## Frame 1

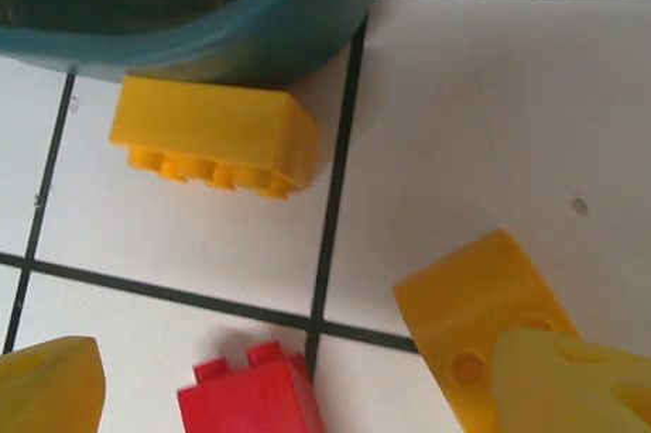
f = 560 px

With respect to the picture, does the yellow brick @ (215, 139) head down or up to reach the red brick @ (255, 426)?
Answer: Down
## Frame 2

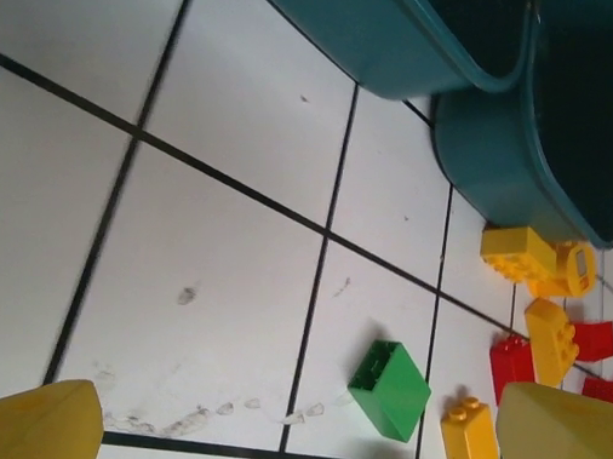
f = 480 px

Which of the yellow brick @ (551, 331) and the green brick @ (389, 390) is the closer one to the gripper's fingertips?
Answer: The green brick
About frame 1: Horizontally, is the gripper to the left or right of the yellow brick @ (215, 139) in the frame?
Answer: Right
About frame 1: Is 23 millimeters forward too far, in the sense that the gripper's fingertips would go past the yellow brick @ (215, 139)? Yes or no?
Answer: No
